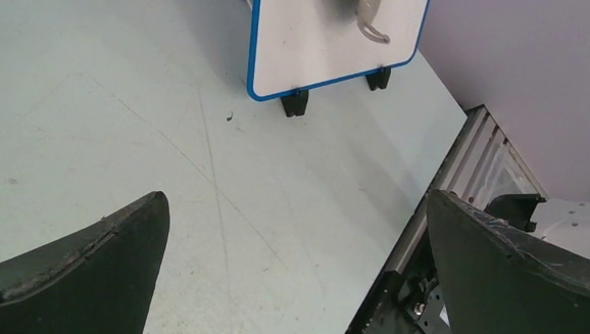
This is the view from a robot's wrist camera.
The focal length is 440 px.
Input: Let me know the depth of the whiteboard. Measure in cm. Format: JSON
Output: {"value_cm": 47.3}
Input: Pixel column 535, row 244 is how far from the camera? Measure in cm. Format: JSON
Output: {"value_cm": 9.5}
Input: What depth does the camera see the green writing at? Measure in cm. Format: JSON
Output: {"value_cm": null}
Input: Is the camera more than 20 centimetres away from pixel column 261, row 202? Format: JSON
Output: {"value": true}
